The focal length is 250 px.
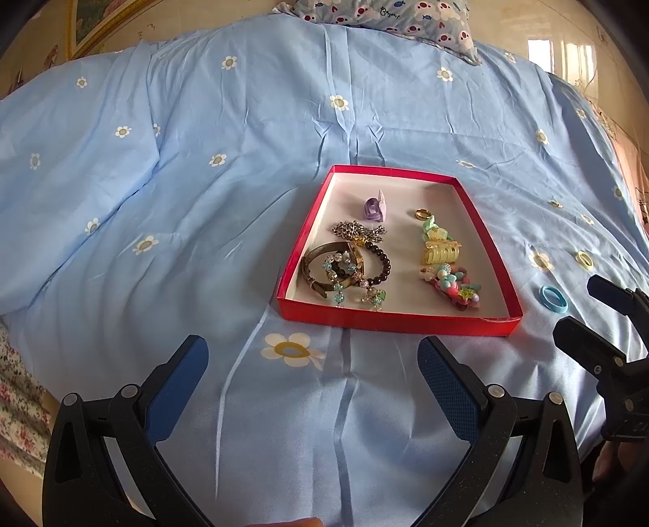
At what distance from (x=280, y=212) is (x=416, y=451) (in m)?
0.30

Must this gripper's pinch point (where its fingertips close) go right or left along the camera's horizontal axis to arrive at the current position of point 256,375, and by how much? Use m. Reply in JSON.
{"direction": "left", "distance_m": 0.036}

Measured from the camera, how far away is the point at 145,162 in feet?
1.81

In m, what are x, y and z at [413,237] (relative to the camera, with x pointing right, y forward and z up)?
(0.121, 0.282, 0.035)

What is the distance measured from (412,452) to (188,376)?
0.13 m

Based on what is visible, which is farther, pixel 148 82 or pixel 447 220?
pixel 148 82

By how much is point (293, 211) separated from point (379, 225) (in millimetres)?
114

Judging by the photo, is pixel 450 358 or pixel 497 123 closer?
pixel 450 358

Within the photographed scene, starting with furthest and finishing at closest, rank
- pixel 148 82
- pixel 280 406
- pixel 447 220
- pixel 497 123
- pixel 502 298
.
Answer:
1. pixel 148 82
2. pixel 497 123
3. pixel 447 220
4. pixel 502 298
5. pixel 280 406

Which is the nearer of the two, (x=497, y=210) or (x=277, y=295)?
(x=277, y=295)

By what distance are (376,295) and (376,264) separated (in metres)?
0.04

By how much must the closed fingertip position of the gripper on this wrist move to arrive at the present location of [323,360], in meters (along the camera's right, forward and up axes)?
(0.008, 0.045, -0.034)

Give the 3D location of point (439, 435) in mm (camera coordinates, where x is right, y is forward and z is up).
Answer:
(79, 115, -105)

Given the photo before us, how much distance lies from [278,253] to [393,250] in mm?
127

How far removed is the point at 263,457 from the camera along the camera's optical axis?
104 millimetres

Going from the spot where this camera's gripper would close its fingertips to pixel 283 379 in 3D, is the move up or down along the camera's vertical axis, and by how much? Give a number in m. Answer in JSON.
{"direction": "down", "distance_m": 0.036}

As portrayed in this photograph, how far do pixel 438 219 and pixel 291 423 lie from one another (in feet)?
0.99

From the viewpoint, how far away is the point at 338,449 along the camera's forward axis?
116 millimetres

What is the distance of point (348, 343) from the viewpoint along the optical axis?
190 mm

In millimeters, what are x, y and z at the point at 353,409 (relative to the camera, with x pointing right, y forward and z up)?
(24, 132, -86)

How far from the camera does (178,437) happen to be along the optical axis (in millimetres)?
114

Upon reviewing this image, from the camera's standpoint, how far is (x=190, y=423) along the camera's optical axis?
12.0cm

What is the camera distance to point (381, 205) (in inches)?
11.96

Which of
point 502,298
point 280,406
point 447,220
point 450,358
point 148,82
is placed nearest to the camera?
point 450,358

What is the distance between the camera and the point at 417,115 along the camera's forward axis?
50.0 cm

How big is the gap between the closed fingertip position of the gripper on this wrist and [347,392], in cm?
4.8

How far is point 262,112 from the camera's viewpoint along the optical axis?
0.53m
